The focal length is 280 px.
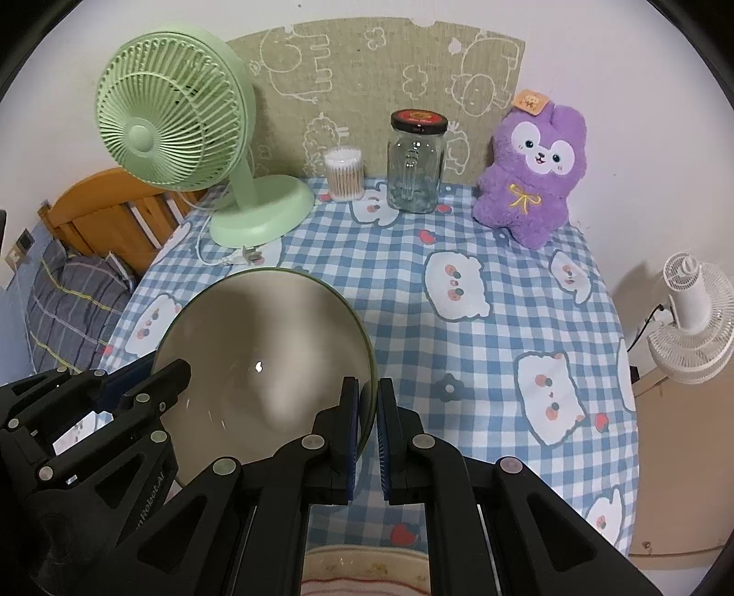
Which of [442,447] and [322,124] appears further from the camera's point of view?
[322,124]

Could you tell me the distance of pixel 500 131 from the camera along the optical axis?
11.45 inches

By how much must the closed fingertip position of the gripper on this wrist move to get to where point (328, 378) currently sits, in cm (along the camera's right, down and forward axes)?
(-2.0, -0.3, 1.9)

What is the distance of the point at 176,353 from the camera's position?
0.14m

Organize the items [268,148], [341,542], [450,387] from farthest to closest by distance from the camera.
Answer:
[268,148] → [450,387] → [341,542]

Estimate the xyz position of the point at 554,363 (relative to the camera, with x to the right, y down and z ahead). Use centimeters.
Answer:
(20.5, 5.2, 25.3)

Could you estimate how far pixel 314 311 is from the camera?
145mm

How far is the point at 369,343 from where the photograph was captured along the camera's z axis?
121 mm

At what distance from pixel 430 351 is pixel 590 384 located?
19.6 cm

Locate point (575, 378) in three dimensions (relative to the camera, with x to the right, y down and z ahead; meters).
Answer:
(0.231, 0.069, 0.242)

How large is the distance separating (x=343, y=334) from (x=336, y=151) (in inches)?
13.57

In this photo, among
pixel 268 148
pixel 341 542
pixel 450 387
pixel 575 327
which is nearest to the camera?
pixel 341 542

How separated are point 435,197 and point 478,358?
229mm

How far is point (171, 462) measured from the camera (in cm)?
7.6

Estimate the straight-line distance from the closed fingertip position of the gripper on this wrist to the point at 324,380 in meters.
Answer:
0.03

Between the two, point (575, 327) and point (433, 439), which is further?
point (575, 327)

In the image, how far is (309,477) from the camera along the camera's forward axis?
0.07 metres

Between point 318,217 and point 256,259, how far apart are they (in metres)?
0.11

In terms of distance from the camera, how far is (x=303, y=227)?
0.37 metres

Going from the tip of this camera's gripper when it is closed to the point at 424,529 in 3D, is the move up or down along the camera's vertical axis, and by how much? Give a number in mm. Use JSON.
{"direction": "down", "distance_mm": 138}

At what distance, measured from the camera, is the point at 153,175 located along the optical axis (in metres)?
0.22

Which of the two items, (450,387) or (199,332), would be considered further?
(450,387)

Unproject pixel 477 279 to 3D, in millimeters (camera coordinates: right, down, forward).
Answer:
(134, -42, 317)

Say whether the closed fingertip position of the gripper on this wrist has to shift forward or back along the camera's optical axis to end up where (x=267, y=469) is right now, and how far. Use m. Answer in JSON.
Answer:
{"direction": "back", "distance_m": 0.058}

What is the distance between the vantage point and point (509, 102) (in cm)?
27.9

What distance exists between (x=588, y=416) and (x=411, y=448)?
0.28m

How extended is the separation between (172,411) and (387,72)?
0.44m
